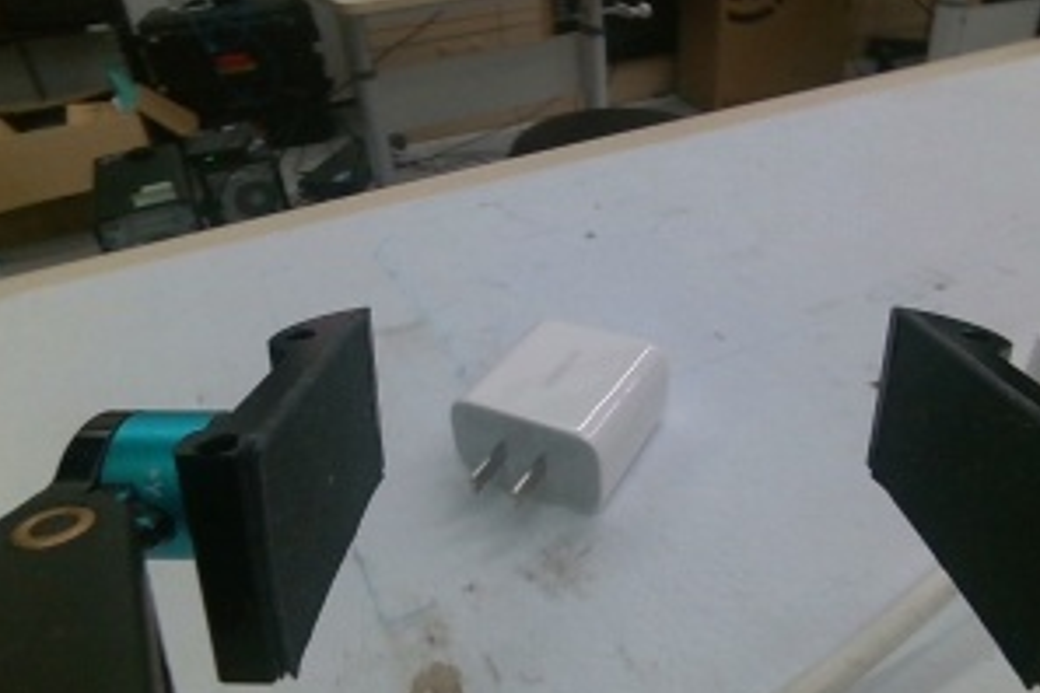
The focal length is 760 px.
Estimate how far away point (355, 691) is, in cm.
17.0
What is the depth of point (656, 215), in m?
0.37
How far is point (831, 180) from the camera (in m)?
0.39
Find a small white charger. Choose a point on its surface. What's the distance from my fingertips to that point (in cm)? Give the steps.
Where the fingertips would meet: pixel (625, 400), depth: about 11.4 cm
Small white charger: pixel (565, 407), depth: about 20.3 cm
Forward = object depth - fingertip depth = 20.3 - 11.4 = 8.9 cm
Right of the fingertips: about -0.8 cm
Down from the fingertips: about 0.8 cm
Straight-line distance = sqrt(forward^2 + right^2 + down^2) = sqrt(8.9^2 + (-0.8)^2 + 0.8^2) = 9.0 cm
